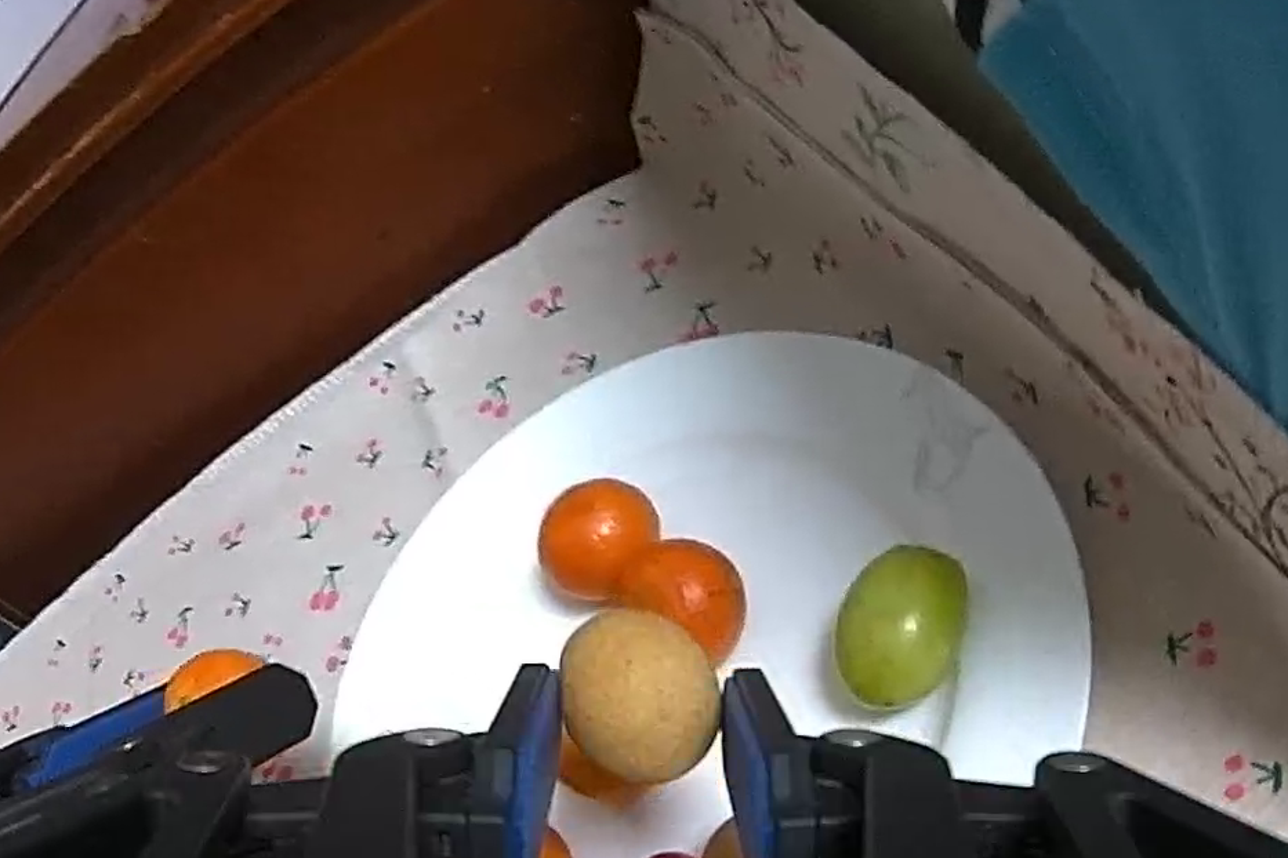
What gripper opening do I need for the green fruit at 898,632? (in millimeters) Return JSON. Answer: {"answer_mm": 27}
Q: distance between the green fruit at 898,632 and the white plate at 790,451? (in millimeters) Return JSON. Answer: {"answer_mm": 77}
